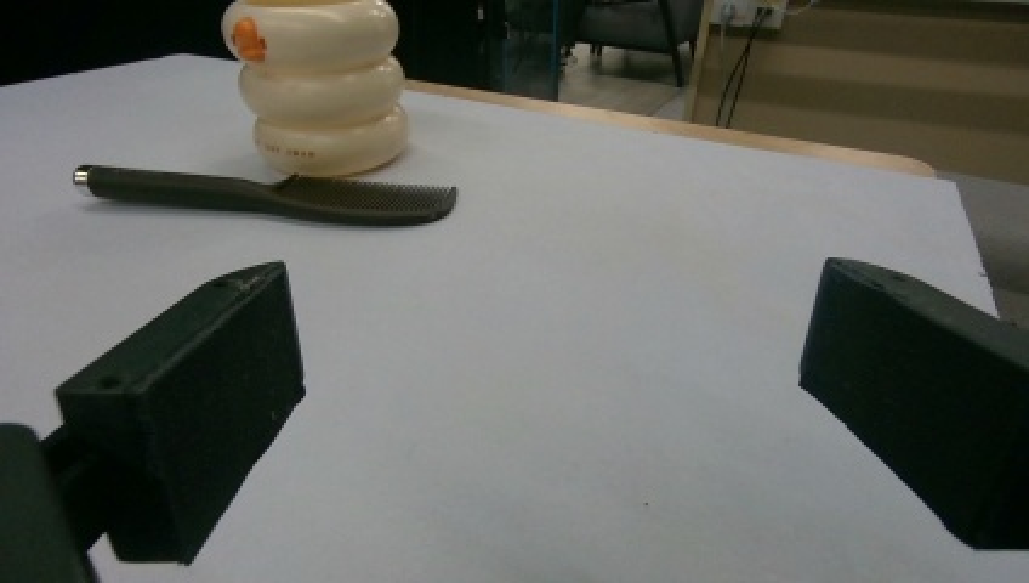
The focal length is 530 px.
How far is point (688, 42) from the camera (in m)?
3.302
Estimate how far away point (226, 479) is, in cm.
7.1
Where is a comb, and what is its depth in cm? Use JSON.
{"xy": [268, 197], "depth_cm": 30.0}
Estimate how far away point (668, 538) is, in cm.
14.3
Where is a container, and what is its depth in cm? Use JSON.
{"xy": [323, 83], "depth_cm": 30.8}
